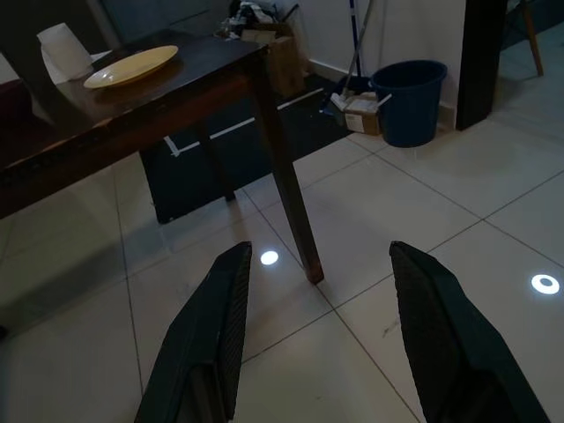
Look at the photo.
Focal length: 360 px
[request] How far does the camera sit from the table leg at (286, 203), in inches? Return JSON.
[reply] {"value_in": 34.9}
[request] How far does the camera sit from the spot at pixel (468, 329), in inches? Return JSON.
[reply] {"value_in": 2.8}
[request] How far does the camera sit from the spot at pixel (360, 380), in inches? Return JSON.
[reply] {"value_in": 33.0}
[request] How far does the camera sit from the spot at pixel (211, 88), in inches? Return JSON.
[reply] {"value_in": 25.0}
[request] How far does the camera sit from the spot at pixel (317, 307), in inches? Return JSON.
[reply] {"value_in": 39.9}
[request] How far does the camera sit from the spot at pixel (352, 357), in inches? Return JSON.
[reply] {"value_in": 34.7}
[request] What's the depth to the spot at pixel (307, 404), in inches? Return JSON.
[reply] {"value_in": 32.5}
